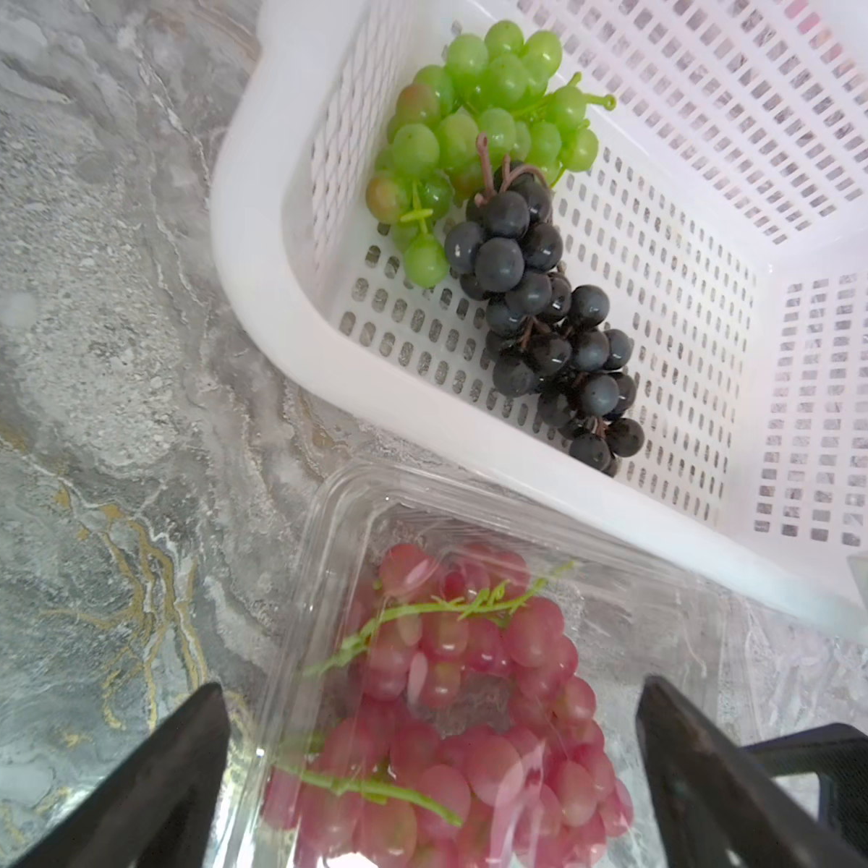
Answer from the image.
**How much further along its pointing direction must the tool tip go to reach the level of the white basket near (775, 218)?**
289 mm

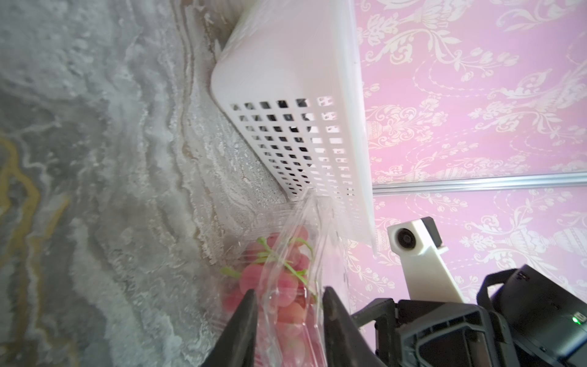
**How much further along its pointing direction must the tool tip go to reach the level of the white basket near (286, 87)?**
66 mm

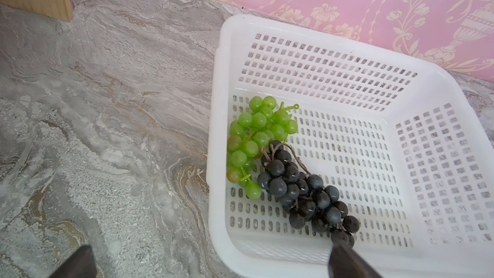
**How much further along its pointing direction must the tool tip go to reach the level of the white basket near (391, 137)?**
302 mm

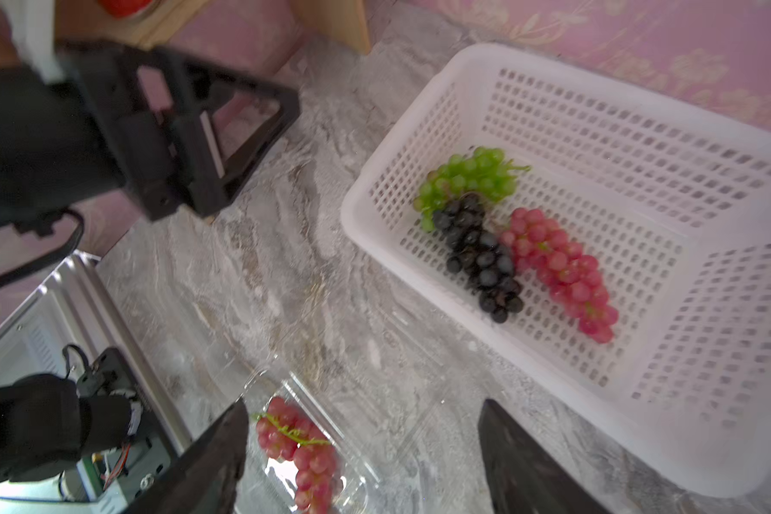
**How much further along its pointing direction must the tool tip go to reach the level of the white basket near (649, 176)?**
244 mm

